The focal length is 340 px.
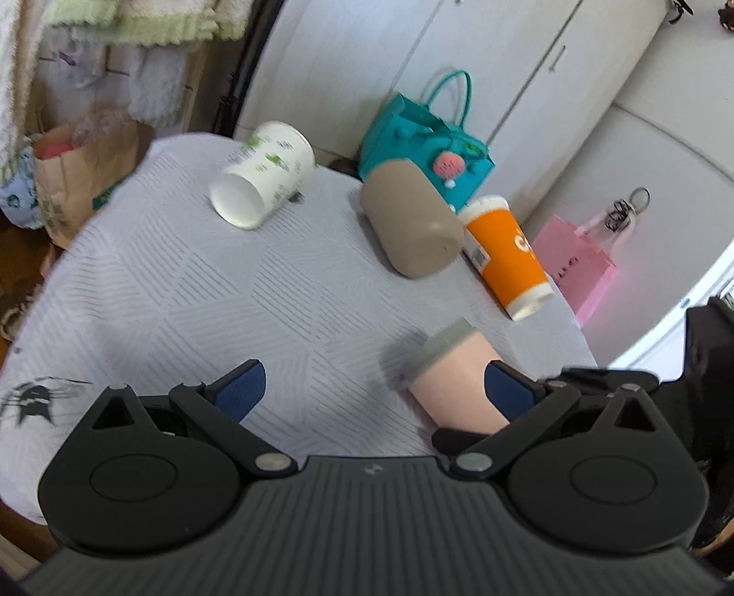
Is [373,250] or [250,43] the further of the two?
[250,43]

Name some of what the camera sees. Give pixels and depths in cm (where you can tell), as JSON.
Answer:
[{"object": "brown paper bag", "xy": [77, 169]}, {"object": "pink bag", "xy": [578, 266], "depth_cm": 85.3}]

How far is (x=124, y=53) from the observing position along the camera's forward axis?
0.62m

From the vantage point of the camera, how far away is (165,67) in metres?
0.59

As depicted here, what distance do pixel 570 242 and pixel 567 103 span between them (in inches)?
17.70

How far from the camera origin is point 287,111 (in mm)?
778

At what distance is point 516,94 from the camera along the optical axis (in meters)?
0.81

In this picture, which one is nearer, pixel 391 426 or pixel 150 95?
pixel 391 426

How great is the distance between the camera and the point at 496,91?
2.640ft

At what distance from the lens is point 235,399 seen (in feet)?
0.36

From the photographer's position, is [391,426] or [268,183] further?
[268,183]

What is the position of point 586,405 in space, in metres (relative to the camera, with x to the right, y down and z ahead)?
(0.063, 0.035, 0.082)

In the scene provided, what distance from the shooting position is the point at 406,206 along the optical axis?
295mm

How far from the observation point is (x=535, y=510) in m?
0.04

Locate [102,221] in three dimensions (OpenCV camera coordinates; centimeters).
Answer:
(-19.8, -4.7, 19.1)

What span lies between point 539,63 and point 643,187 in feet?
1.55

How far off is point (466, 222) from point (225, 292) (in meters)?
0.28

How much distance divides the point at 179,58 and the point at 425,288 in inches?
31.68
